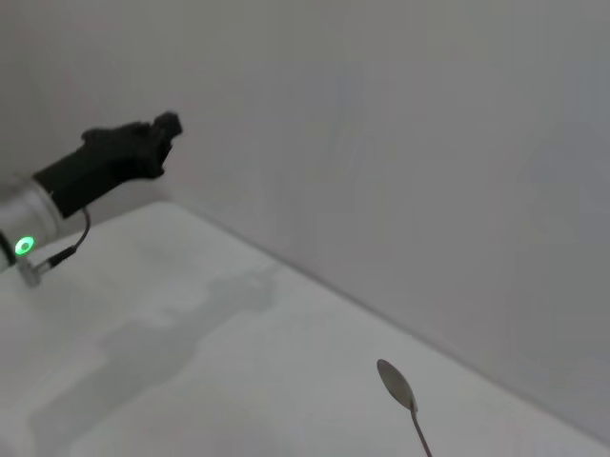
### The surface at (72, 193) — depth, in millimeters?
489 millimeters

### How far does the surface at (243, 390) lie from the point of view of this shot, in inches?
20.9 inches

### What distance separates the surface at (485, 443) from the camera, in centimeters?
47.1 centimeters

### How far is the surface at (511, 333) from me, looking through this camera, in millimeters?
478 millimeters

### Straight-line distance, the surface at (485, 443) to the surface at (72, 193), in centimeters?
39.8 centimeters

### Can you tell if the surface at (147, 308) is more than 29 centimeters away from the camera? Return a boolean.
True

